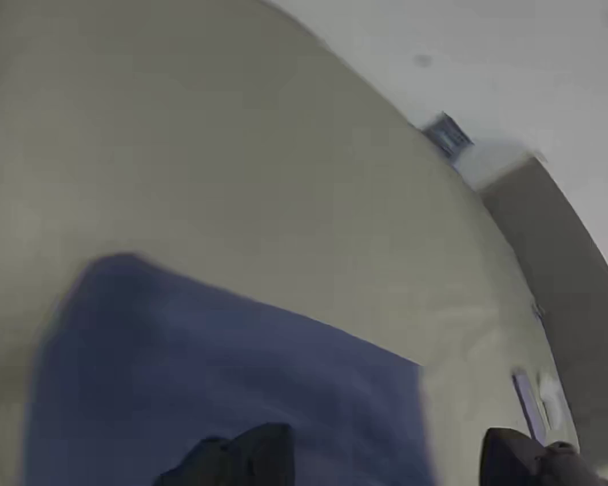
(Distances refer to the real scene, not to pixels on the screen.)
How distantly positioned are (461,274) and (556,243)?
0.580 meters

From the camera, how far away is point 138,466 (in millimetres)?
132

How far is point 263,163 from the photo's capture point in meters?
0.355

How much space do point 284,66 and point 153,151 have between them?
413mm

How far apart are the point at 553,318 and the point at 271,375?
35.52 inches

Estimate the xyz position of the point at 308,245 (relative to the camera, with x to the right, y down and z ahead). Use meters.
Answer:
(0.004, 0.002, 0.328)

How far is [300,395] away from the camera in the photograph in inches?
8.56

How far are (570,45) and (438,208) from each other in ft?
2.995

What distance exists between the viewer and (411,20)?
0.857 meters

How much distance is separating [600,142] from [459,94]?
0.747m

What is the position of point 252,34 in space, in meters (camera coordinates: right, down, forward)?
(-0.127, -0.420, 0.582)

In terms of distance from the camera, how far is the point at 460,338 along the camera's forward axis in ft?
1.405

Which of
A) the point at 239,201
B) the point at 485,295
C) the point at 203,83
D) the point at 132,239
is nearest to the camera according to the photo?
the point at 132,239

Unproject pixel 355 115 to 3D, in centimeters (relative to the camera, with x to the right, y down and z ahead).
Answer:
(10.1, -28.3, 68.5)

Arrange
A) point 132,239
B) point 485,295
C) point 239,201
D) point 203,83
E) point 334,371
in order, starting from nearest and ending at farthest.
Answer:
point 132,239, point 334,371, point 239,201, point 203,83, point 485,295

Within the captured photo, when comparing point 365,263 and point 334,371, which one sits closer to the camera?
point 334,371

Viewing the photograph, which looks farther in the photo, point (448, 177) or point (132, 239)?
point (448, 177)

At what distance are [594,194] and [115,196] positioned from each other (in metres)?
1.850

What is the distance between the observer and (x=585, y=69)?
2.657 ft

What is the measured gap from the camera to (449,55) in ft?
3.019

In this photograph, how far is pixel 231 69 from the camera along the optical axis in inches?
17.09

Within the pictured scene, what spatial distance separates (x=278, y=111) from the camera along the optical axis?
17.80 inches

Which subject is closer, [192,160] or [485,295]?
[192,160]
